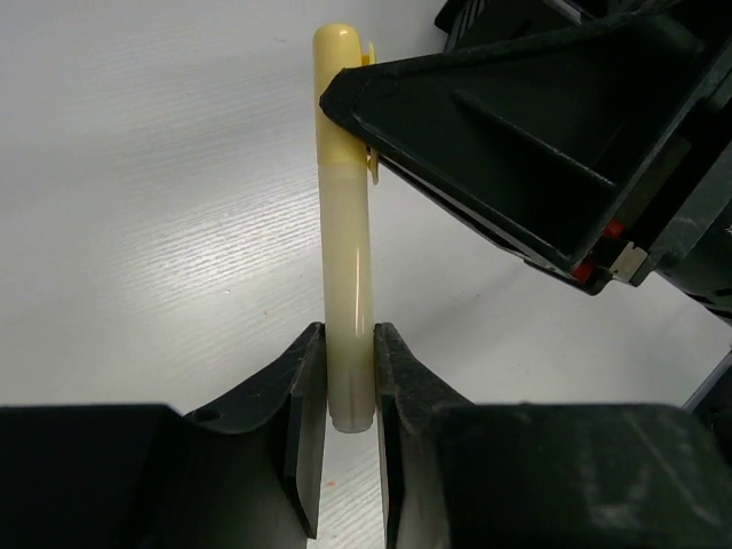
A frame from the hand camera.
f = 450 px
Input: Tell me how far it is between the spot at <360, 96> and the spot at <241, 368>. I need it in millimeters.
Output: 204 mm.
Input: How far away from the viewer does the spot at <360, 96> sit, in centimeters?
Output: 12.1 cm.
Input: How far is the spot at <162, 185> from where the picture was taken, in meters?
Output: 0.290 m.
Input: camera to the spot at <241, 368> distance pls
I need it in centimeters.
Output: 27.8 cm.
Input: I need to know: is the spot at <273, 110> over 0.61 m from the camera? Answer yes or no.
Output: No.
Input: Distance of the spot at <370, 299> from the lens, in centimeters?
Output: 13.5 cm.
